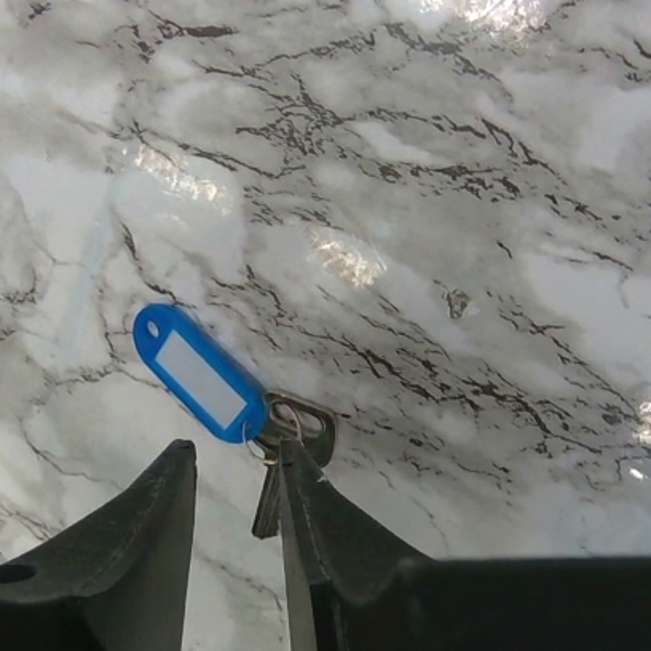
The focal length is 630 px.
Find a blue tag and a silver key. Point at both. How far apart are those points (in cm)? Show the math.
Blue tag: pixel (209, 382), depth ~ 17.6 cm
Silver key: pixel (294, 418), depth ~ 17.4 cm
Offset in the image plane ~ 2.6 cm
Depth offset = 17.6 - 17.4 = 0.2 cm
Total distance = sqrt(offset in the image plane**2 + depth offset**2) = sqrt(2.6**2 + 0.2**2) = 2.6 cm
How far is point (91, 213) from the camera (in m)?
0.180
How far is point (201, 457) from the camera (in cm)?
19.5
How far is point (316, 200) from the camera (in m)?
0.149
